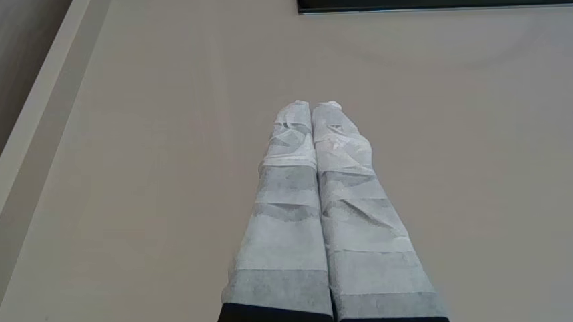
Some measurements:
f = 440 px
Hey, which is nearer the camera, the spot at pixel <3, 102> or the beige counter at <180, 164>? The beige counter at <180, 164> is closer.
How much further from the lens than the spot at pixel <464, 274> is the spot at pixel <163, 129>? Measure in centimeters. That's about 6.1 cm.
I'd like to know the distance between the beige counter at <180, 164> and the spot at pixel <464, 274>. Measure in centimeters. My estimate is 18.6 cm.
